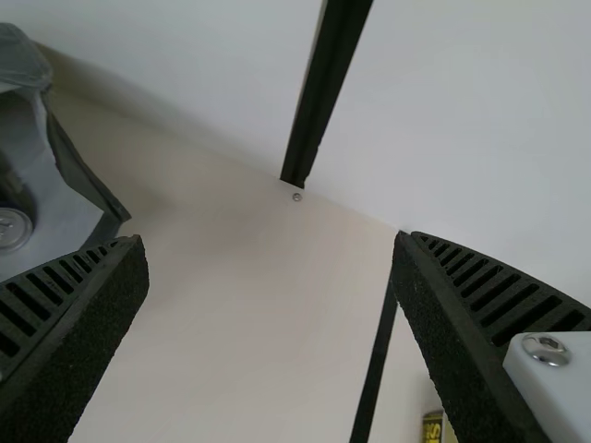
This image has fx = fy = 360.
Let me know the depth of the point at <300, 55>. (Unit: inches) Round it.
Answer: ~15 in
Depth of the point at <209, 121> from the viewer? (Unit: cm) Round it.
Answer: ~50 cm
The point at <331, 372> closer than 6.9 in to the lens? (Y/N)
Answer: N
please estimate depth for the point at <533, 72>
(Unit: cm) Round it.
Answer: ~32 cm
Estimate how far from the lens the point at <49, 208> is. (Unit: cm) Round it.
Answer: ~37 cm
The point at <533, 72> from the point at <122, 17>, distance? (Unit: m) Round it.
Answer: ~0.44 m
